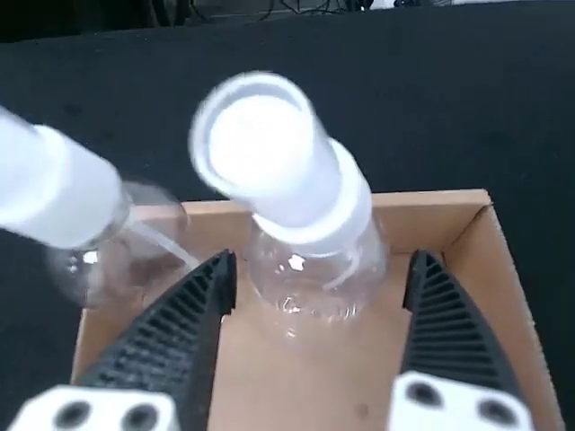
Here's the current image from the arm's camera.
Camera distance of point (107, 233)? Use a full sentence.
From the viewpoint of this photo, point (107, 233) is 96 millimeters away.

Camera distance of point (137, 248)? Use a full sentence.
From the viewpoint of this photo, point (137, 248) is 104 millimeters away.

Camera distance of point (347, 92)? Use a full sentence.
From the viewpoint of this photo, point (347, 92) is 239 millimeters away.

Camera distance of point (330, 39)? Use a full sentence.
From the viewpoint of this photo, point (330, 39) is 257 millimeters away.

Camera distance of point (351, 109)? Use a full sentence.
From the viewpoint of this photo, point (351, 109) is 234 millimeters away.

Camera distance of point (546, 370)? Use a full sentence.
From the viewpoint of this photo, point (546, 370) is 128 millimeters away.

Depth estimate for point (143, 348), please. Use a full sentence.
From the look of it, point (143, 348) is 89 millimeters from the camera.

